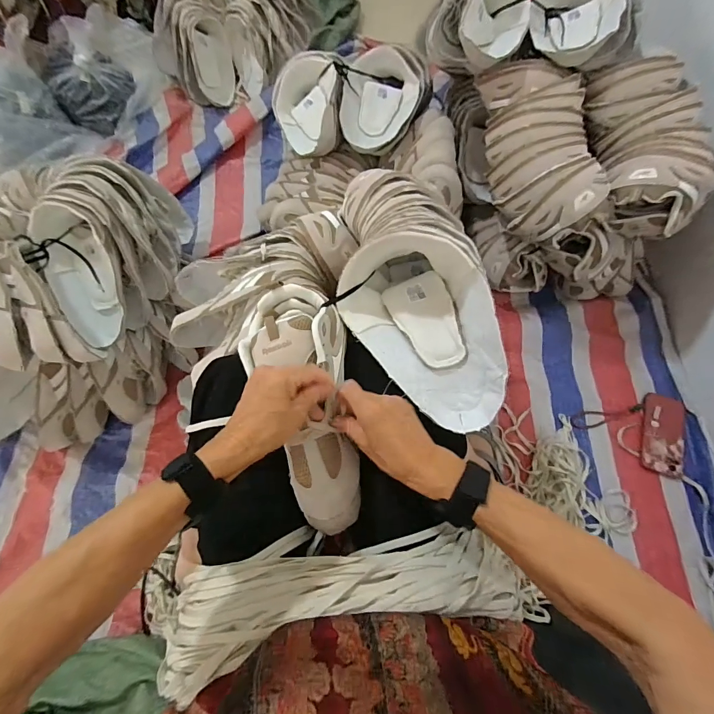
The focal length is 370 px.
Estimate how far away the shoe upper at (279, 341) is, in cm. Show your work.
Endpoints: (268, 292), (357, 516)
Actual size ≈ 26.8 cm
Apparent size = √((357 - 268)² + (516 - 292)²) = 241 px
Depth = focal length × actual size / apparent size = 370 × 26.8 / 241 = 41.1 cm
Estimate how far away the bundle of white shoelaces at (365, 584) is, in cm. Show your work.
Endpoints: (156, 683), (532, 583)
Actual size ≈ 38.8 cm
Apparent size = √((532 - 156)² + (683 - 583)²) = 389 px
Depth = focal length × actual size / apparent size = 370 × 38.8 / 389 = 36.9 cm
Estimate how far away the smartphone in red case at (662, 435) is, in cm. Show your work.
Endpoints: (666, 397), (661, 476)
Actual size ≈ 15.9 cm
Apparent size = √((666 - 661)² + (476 - 397)²) = 79 px
Depth = focal length × actual size / apparent size = 370 × 15.9 / 79 = 74.5 cm
